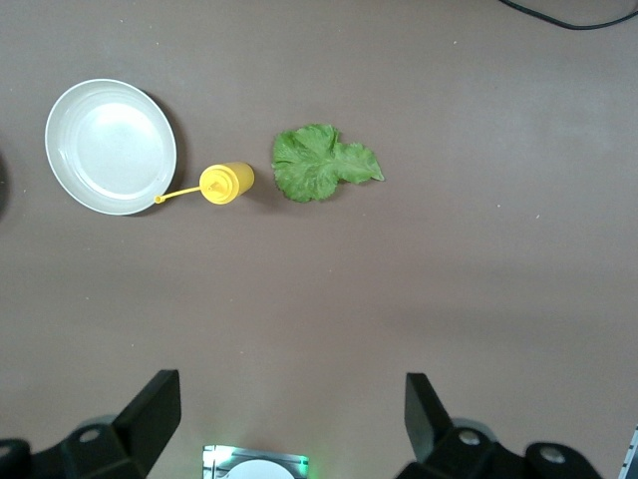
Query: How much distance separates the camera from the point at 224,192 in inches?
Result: Around 18.0 inches
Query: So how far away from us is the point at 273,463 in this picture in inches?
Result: Around 27.6 inches
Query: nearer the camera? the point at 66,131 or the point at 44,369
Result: The point at 66,131
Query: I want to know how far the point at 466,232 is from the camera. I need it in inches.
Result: Around 24.2 inches
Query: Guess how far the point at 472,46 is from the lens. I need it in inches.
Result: Around 21.8 inches
